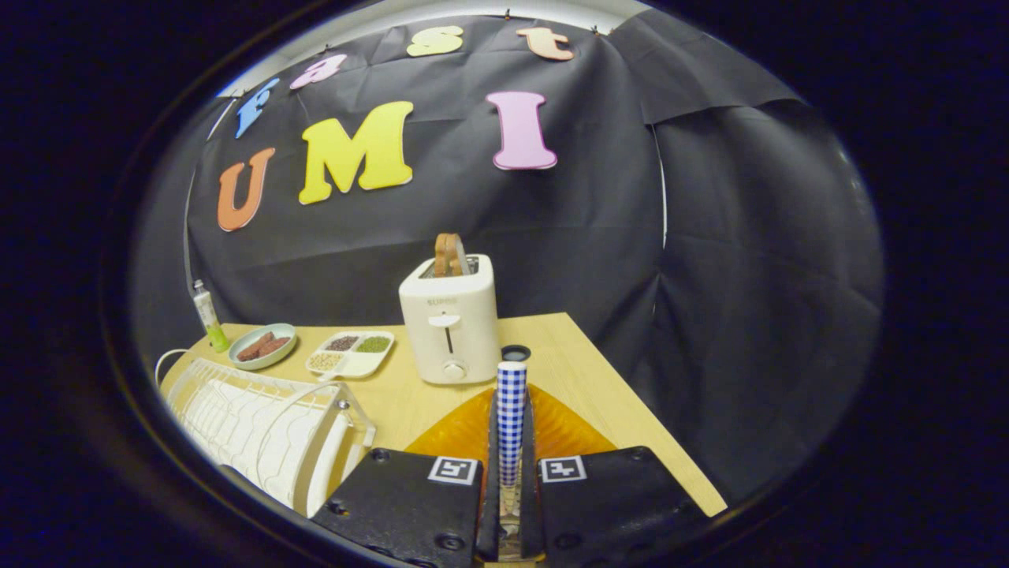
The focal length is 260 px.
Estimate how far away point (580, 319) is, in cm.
70.6
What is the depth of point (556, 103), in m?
0.503
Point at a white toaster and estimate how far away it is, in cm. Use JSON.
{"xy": [450, 302], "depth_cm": 30.0}
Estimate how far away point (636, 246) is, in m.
0.661
